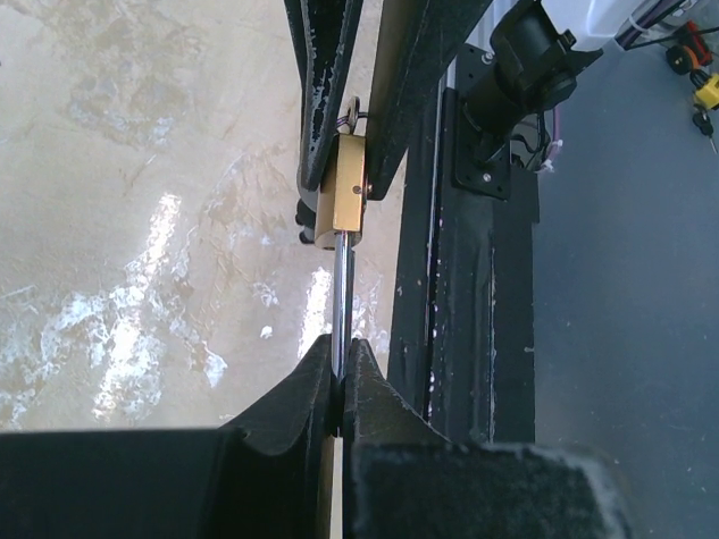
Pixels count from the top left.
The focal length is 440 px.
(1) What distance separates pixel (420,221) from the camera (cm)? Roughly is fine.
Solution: 44cm
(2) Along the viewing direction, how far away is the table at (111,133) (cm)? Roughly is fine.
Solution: 36cm
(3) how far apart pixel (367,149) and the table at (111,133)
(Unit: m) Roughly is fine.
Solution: 0.32m
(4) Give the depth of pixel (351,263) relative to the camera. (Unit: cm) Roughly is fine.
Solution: 12cm
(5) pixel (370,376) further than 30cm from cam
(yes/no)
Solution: no
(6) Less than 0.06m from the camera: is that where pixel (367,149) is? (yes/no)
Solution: no
